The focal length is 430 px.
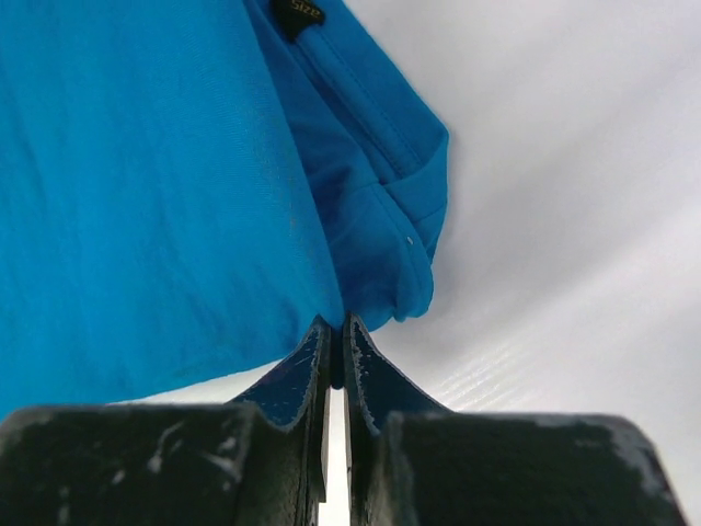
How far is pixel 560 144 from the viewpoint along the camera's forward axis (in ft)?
0.526

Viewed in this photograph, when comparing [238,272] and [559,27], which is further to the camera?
[238,272]

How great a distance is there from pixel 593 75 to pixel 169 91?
16.1 centimetres

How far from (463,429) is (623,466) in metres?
0.012

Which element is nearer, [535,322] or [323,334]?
[323,334]

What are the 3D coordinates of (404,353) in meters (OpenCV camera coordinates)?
(0.023, 0.037, 0.184)

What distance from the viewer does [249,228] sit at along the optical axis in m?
0.175

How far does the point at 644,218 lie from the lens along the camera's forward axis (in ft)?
0.536

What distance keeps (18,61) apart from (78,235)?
0.075 m

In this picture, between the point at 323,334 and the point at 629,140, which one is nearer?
the point at 323,334

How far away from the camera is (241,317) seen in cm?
19.1

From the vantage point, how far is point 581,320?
174mm

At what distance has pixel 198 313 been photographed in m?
0.198

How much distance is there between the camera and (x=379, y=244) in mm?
166

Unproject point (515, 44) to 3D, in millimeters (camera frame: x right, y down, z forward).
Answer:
(60, -81, 154)

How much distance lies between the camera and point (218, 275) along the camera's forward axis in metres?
0.188

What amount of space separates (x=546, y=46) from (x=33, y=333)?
0.271 m

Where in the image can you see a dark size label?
(298,14)
